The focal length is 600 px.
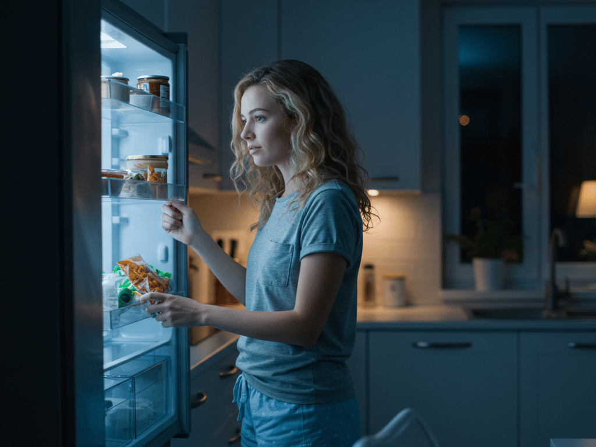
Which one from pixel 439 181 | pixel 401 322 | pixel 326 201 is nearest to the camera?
pixel 326 201

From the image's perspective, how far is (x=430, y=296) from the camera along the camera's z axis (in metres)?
2.95

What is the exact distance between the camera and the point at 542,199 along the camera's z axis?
2.99 metres

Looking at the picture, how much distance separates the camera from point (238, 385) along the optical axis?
128cm

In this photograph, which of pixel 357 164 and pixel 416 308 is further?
pixel 416 308

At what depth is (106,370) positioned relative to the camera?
114 centimetres

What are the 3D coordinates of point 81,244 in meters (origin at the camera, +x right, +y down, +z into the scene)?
(-0.34, 0.03, 0.94)

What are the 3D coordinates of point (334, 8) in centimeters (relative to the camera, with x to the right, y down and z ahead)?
(16, -95, 264)

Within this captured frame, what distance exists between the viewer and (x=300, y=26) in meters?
2.65

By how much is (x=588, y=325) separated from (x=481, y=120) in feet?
3.79

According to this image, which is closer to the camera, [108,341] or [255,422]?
[255,422]

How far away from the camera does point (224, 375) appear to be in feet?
6.56

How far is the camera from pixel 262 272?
1199 millimetres

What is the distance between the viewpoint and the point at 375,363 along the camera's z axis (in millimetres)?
2440

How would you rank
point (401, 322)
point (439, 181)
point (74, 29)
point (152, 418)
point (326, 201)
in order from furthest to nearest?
point (439, 181) > point (401, 322) > point (152, 418) > point (326, 201) > point (74, 29)

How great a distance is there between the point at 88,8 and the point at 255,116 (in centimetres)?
38

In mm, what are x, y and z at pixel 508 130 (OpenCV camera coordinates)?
(1059, -467, 3008)

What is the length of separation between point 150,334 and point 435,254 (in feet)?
5.96

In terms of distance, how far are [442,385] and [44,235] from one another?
190cm

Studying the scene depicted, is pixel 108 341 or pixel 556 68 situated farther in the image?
pixel 556 68

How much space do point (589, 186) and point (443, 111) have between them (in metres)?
0.78

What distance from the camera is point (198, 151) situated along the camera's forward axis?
86.7 inches

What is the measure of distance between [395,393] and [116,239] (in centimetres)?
140
